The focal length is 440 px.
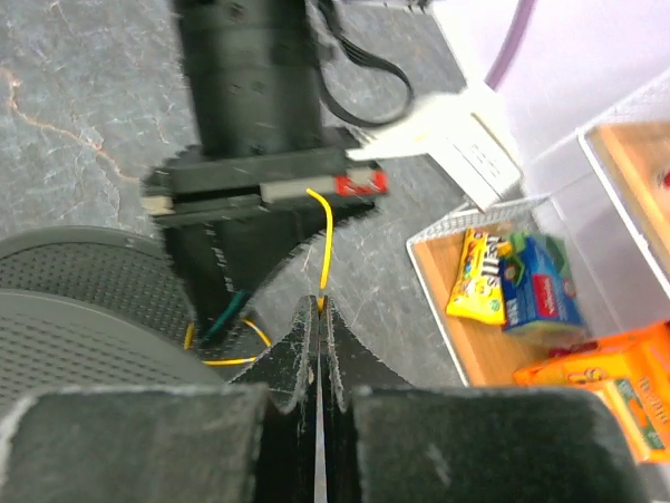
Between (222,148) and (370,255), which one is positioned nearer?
(222,148)

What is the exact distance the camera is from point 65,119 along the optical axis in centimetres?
41.9

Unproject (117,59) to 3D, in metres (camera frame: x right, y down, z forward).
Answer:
(-0.238, -0.210, 0.470)

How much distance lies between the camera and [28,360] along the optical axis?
160mm

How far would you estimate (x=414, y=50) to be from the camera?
71.0cm

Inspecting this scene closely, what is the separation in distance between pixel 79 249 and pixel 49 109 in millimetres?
296

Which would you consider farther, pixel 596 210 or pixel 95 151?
pixel 596 210

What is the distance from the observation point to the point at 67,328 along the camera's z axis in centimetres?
15.5

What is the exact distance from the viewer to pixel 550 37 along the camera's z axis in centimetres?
64.1

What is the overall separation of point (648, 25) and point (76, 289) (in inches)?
26.79

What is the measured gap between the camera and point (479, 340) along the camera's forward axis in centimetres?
52.3

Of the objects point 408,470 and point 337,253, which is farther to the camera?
point 337,253

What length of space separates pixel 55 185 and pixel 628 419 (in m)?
0.574

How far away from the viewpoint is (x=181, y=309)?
22.1 centimetres

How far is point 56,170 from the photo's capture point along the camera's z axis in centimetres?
39.8

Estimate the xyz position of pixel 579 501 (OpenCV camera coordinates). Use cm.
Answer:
(1.6, 1.7, 2.9)

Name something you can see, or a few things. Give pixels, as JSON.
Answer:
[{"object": "wire", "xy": [328, 244]}]

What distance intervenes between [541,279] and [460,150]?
1.284 ft
